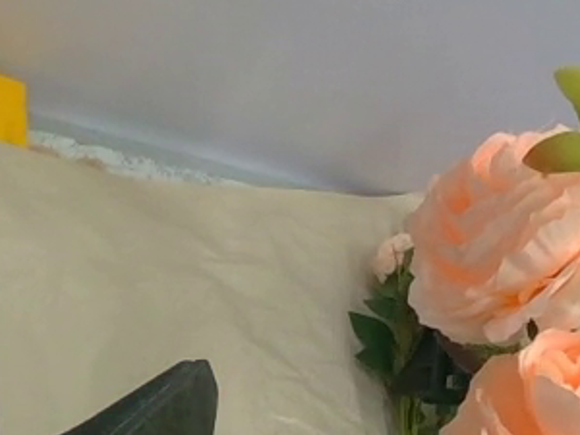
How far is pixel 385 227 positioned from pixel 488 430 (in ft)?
2.334

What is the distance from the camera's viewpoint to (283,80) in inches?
32.33

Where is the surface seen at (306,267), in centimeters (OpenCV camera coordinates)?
(1.8, 4.8, 79.6)

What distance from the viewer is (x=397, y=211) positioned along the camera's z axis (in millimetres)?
911

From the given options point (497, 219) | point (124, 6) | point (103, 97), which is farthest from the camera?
point (103, 97)

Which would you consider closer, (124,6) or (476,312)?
(476,312)

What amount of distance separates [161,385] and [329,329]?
24.35 inches

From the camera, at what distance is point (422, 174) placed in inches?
35.97

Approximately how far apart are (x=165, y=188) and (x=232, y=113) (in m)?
0.103

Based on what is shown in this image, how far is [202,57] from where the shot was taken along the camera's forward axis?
79.9 cm

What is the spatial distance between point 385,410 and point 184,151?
332 millimetres

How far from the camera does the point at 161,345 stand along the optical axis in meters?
0.664

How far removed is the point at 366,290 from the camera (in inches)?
31.57

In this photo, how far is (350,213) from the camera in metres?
0.880

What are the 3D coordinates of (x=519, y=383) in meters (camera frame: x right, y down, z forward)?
(0.051, 0.037, 0.179)

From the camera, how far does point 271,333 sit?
72.0 centimetres

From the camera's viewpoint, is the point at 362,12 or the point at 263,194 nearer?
the point at 362,12

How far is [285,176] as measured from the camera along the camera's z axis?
35.19 inches

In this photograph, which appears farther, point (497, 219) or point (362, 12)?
point (362, 12)

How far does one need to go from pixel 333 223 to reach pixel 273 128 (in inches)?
4.41

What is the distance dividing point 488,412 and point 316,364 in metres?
0.539

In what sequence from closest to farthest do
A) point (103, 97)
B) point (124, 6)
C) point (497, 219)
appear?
point (497, 219), point (124, 6), point (103, 97)

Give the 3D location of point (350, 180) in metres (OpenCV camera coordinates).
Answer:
(0.069, -0.039, 0.914)
